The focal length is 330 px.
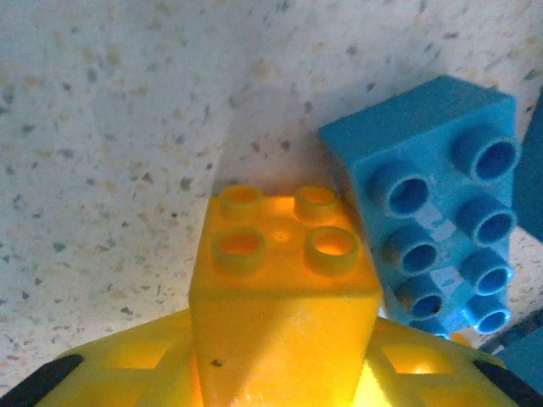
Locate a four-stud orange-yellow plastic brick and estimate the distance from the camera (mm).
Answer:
(280, 288), 57 mm

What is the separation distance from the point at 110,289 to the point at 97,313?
10 mm

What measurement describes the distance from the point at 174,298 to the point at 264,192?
0.041 metres

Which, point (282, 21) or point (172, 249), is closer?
point (282, 21)

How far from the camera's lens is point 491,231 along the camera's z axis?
2.64 inches

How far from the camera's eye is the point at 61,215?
2.94 inches

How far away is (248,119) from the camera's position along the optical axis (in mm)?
70

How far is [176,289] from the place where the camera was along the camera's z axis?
0.091 meters

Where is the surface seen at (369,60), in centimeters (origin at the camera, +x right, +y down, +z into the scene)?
(2.0, -2.9, 6.8)

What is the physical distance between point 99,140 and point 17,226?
3.0cm

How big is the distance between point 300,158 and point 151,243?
4.2 cm

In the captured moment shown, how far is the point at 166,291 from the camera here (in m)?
0.091

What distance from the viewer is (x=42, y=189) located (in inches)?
2.79

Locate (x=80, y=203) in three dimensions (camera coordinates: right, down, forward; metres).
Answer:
(-0.043, 0.000, 0.074)

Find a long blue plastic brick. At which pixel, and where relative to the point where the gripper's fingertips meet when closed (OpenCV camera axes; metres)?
(441,203), offset (0.032, -0.034, -0.028)

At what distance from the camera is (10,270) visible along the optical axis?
0.262 ft

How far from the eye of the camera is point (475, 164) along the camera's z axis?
0.185 feet

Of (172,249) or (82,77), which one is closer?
(82,77)
